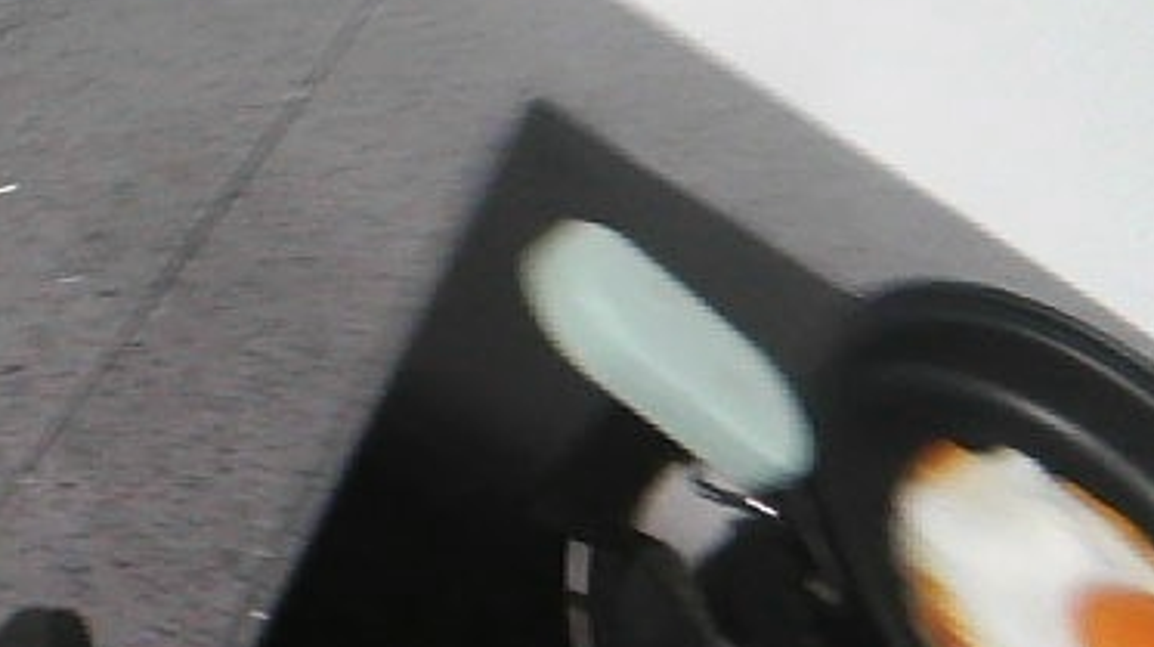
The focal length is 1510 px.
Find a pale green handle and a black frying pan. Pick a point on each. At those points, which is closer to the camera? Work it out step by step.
Pale green handle: at (611, 308), depth ≈ 25.2 cm
Black frying pan: at (976, 366), depth ≈ 37.9 cm
Depths: 25.2 < 37.9
Closer: pale green handle
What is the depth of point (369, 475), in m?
0.366
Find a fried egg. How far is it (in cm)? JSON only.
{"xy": [1056, 617], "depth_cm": 32.8}
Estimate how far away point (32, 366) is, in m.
0.343
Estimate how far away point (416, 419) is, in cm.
38.4
